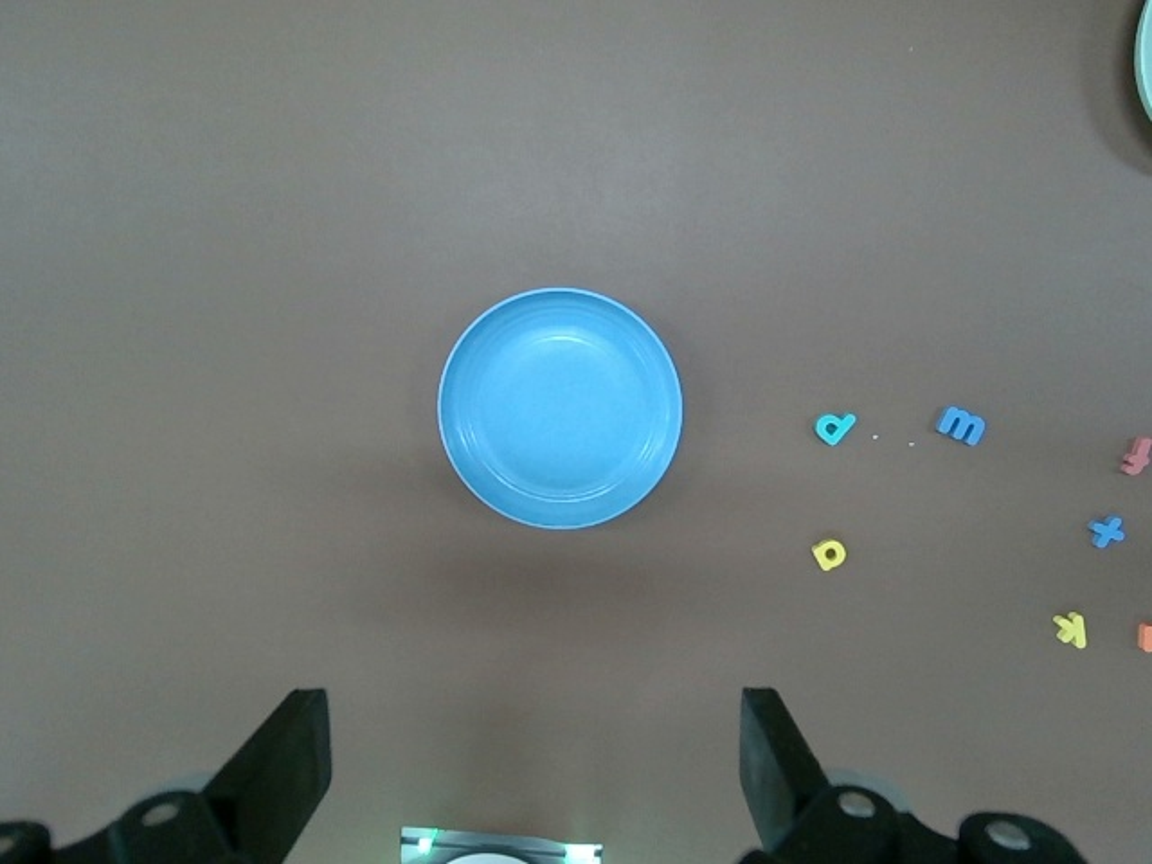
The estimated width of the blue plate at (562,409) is 0.195 m.
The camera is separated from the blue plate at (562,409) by 0.582 m.
